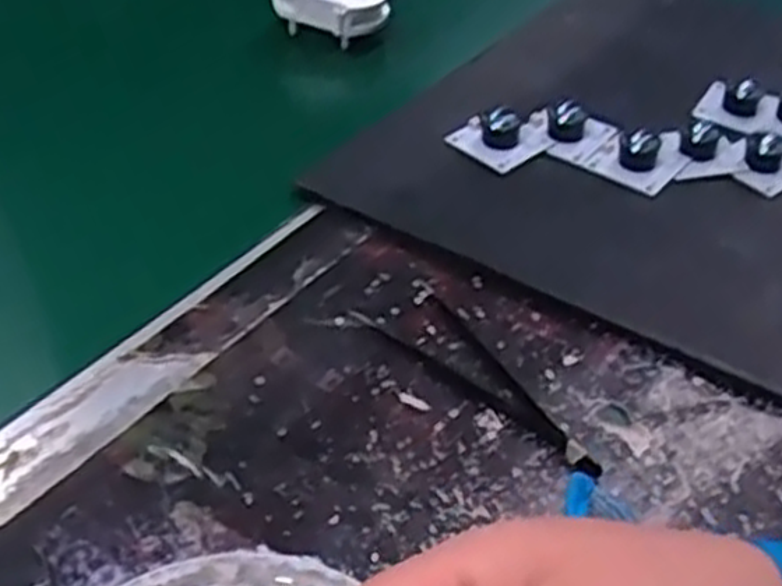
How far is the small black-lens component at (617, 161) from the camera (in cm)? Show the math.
Opposite edges: (579, 163), (688, 163)
True size ≈ 5.8 cm
Size in pixels = 688 − 579 = 109 px
Focal length ≈ 1000 px
Distance = focal length × true size ÷ size in pixels = 1000 × 5.8 ÷ 109 = 53.2 cm
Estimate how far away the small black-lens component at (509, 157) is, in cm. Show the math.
Opposite edges: (467, 156), (545, 113)
True size ≈ 4.8 cm
Size in pixels = √((545 − 467)² + (156 − 113)²) = 89 px
Distance = focal length × true size ÷ size in pixels = 1000 × 4.8 ÷ 89 = 53.9 cm
